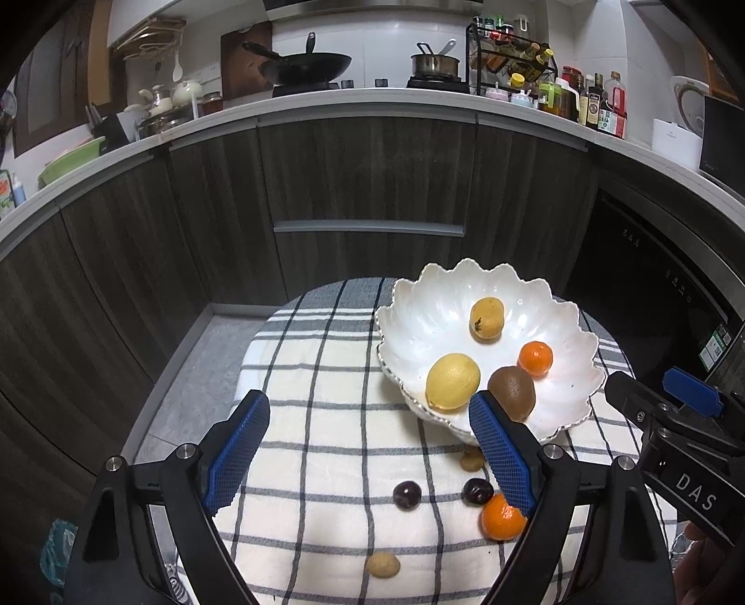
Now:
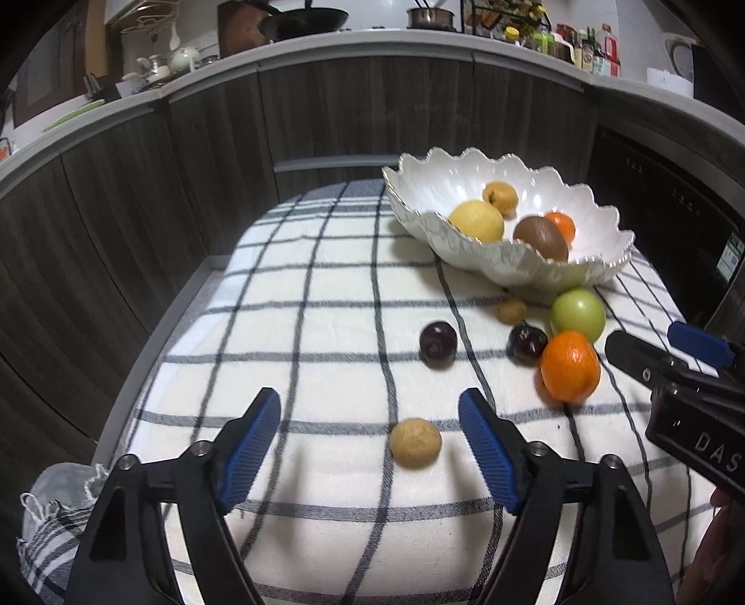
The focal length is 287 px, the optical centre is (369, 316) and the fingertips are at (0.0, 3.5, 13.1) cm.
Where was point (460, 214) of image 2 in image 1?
[436, 375]
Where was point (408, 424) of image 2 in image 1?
[378, 559]
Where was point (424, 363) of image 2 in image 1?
[396, 506]
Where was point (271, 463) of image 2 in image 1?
[291, 569]
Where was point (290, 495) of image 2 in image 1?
[303, 588]
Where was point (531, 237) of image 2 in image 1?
[501, 392]
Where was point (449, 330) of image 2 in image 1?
[415, 488]
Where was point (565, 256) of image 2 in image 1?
[530, 407]
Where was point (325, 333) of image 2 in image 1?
[323, 478]
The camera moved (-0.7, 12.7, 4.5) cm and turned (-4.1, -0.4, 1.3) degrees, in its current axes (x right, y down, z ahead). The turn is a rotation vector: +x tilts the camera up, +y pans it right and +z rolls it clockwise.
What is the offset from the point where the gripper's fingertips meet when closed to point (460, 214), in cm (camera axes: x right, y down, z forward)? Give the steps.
Match in image 1: (436, 375)
Lens distortion: too large to triangulate
Depth ≈ 23.3 cm
Right of the camera ≈ 8.0 cm
Down from the camera ≈ -9.0 cm
From the fingertips = (right, down, depth) - fingertips = (8.0, -9.0, 23.3) - (0.0, 3.5, 13.1) = (8.0, -12.5, 10.2) cm
Between the fingers? no
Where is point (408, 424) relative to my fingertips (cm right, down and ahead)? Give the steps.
Match in image 1: (378, 559)
Lens distortion: too large to triangulate
Depth ≈ 13.5 cm
Right of the camera ≈ 2.0 cm
Down from the camera ≈ 5.4 cm
From the fingertips = (right, down, depth) - fingertips = (2.0, 5.4, 13.5) - (0.0, 3.5, 13.1) = (2.0, 1.9, 0.4) cm
Between the fingers? no
